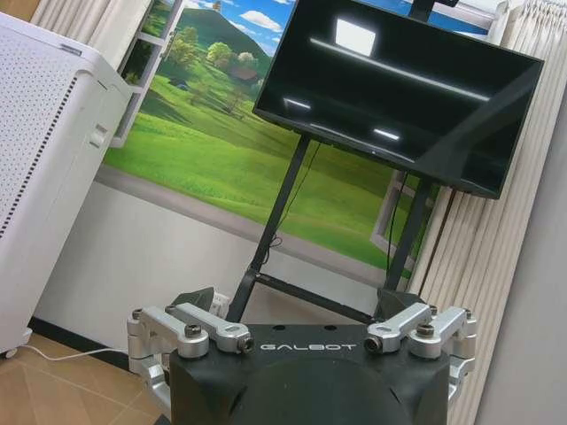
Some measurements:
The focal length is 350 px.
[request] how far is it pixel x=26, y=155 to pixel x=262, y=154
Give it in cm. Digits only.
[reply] 84.1
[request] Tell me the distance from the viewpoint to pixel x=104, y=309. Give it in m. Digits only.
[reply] 1.445
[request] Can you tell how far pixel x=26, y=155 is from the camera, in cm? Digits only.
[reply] 96.7
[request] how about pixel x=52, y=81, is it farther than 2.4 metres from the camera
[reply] No
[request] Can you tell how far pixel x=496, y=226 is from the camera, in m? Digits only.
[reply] 1.329
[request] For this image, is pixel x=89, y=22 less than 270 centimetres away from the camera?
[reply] Yes
